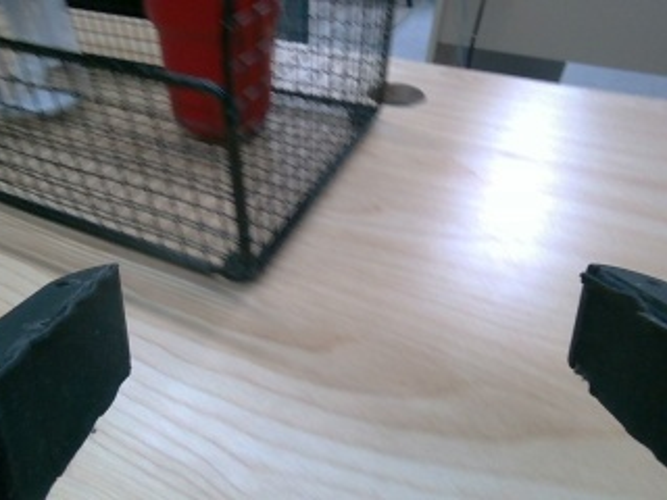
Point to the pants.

Pants not visible.

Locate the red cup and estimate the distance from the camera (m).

(x=209, y=63), 0.265 metres

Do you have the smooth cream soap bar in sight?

Nope.

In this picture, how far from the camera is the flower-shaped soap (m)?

Not in the image.

